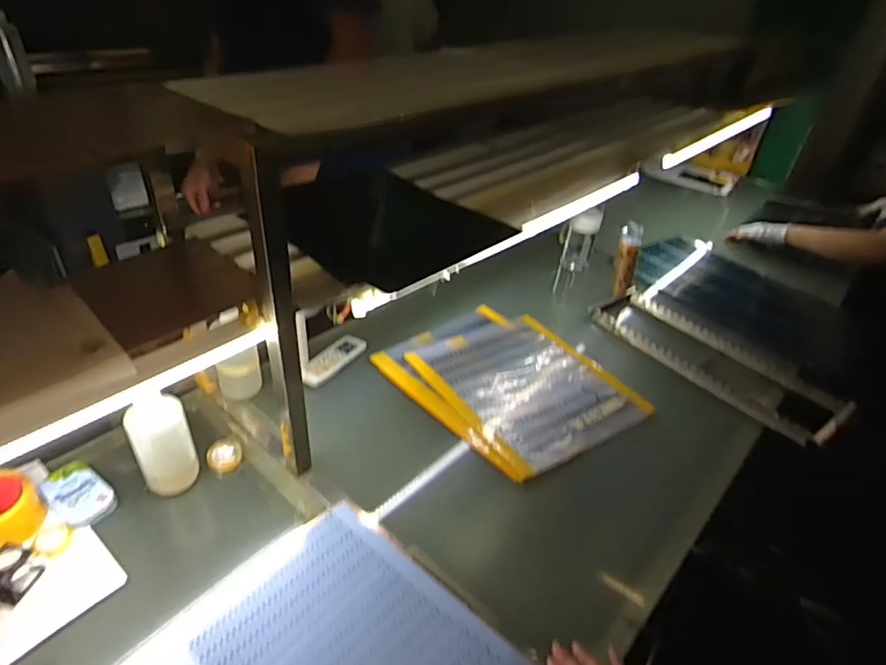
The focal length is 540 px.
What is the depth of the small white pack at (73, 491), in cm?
77.5
